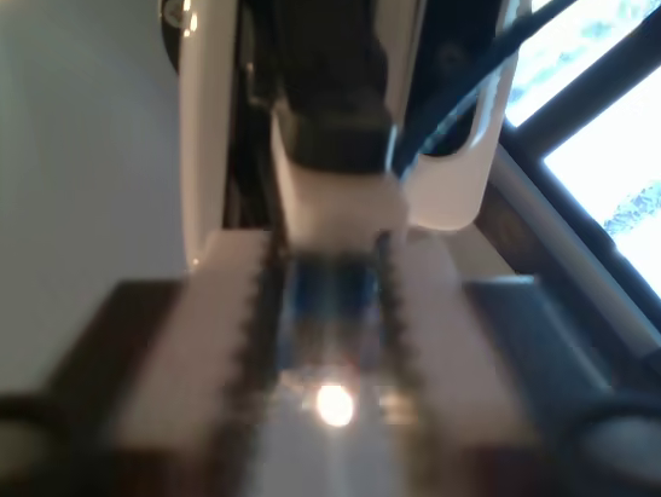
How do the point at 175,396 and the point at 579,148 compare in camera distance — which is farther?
the point at 579,148

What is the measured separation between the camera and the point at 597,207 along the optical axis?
260.1 centimetres

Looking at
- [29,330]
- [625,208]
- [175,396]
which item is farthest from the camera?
[625,208]

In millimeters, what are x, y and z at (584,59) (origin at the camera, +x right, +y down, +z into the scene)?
(896, -665, 2614)

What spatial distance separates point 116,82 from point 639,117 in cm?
172.4

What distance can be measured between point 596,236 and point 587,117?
1.381ft

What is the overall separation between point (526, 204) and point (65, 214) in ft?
5.328

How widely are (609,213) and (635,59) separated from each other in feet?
1.722

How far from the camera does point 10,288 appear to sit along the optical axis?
1.588m

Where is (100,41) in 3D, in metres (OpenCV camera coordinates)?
(-0.603, -0.543, 1.960)

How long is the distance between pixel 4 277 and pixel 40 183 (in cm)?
24.7

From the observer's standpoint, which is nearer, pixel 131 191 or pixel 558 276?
pixel 131 191

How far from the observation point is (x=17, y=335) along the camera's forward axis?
156.0cm

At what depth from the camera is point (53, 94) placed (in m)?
1.829

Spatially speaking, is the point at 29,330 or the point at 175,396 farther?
the point at 29,330

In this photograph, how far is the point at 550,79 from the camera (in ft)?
8.776

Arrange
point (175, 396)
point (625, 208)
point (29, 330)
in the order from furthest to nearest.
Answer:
point (625, 208) → point (29, 330) → point (175, 396)

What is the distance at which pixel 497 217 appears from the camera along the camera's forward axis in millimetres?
2704

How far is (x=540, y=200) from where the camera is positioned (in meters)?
2.637

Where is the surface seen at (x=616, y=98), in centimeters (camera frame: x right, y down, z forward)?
(99.2, -51.9, 256.3)

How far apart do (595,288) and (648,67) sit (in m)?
0.769

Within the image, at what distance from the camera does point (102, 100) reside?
1.889m

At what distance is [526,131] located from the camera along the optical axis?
269.2 centimetres
